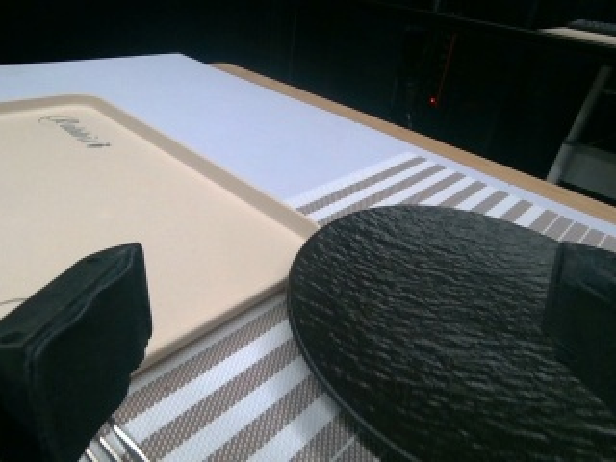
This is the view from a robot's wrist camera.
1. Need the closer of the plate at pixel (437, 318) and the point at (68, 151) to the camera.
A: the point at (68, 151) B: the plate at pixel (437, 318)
B
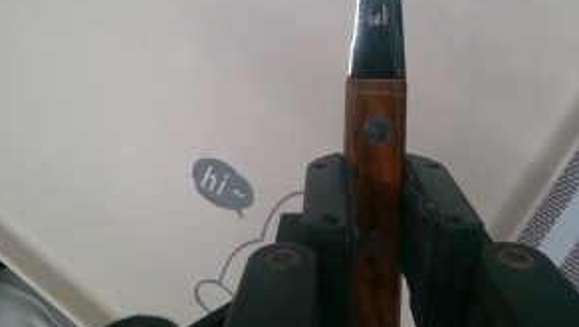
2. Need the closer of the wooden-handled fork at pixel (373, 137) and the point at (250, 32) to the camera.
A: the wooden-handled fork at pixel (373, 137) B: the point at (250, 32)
A
